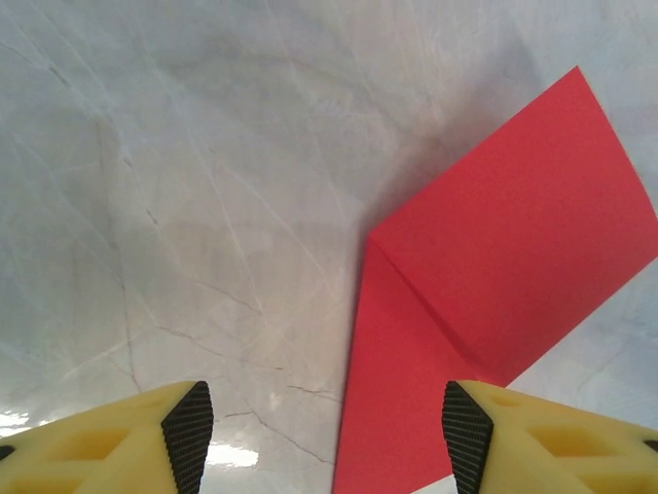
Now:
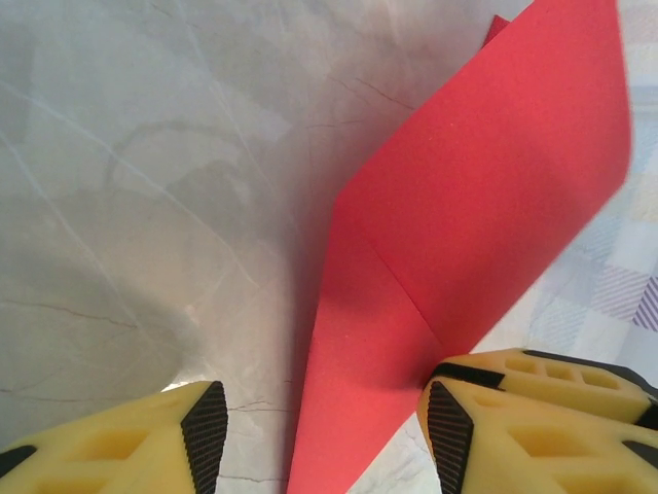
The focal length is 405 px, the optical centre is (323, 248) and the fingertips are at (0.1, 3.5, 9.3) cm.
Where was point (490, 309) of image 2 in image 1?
[522, 346]
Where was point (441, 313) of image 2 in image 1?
[472, 340]
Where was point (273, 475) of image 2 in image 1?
[332, 459]
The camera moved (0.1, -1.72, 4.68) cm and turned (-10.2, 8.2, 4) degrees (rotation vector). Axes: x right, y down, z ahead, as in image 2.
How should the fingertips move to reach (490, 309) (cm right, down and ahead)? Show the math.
In image 1: (522, 346)
Lens distortion: small
Corrected for the turn = (522, 346) rotated by (10.2, -8.2, -4) degrees = (454, 258)
Shift in y = 258 - 309 = -51 px
Pixels from centre = 258 - 248 = 10 px
Depth = (focal length * move down - pixels from centre * move ahead) / shift = (405 * (-1.72) - 10 * 4.68) / (-51) = (-696.6 - 46.8) / (-51) = -743.4 / (-51) = 14.6 cm
Right of the camera = (x - centre x) * depth / focal length = (490 - 323) * 14.6 / 405 = 6.0 cm
Down from the camera = (y - centre y) * depth / focal length = (309 - 248) * 14.6 / 405 = 2.2 cm
From the fingertips = (right, down, depth) - fingertips = (6.0, 2.2, 14.6) - (0.1, 3.5, 9.3) = (5.9, -1.3, 5.3) cm
Between the fingers? no
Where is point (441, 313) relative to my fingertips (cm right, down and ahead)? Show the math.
In image 1: (472, 340)
Lens distortion: small
Corrected for the turn = (472, 340) rotated by (10.2, -8.2, -4) degrees = (410, 256)
Shift in y = 256 - 313 = -57 px
Pixels from centre = 256 - 248 = 8 px
Depth = (focal length * move down - pixels from centre * move ahead) / shift = (405 * (-1.72) - 8 * 4.68) / (-57) = (-696.6 - 37.44) / (-57) = -734.04 / (-57) = 12.9 cm
Right of the camera = (x - centre x) * depth / focal length = (441 - 323) * 12.9 / 405 = 3.8 cm
Down from the camera = (y - centre y) * depth / focal length = (313 - 248) * 12.9 / 405 = 2.1 cm
From the fingertips = (right, down, depth) - fingertips = (3.8, 2.1, 12.9) - (0.1, 3.5, 9.3) = (3.7, -1.4, 3.6) cm
Between the fingers? no
